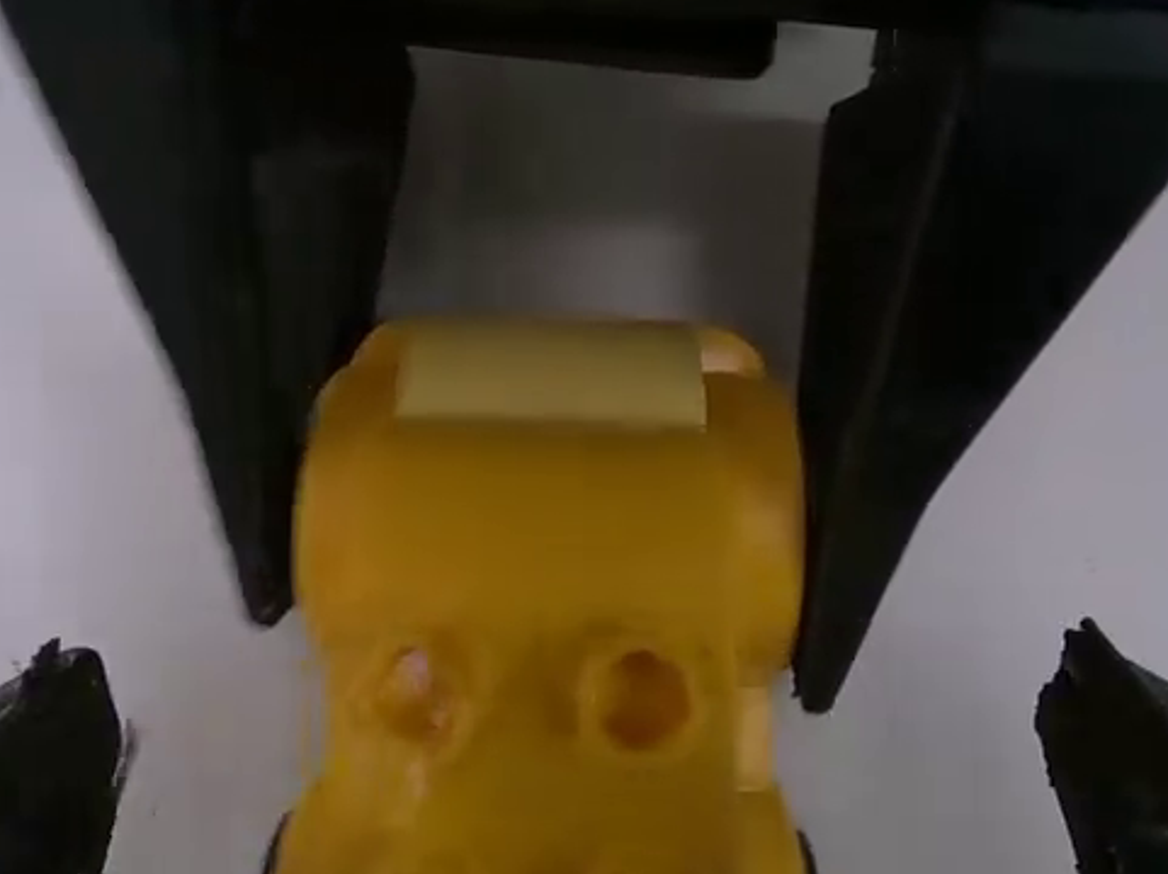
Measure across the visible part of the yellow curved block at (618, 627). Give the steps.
True size: about 4.9 cm
Edges: (309, 627), (795, 627)
Apparent size = 795 - 309 = 486 px
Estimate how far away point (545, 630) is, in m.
0.082
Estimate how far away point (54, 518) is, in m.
0.134
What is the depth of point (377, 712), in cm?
8.1
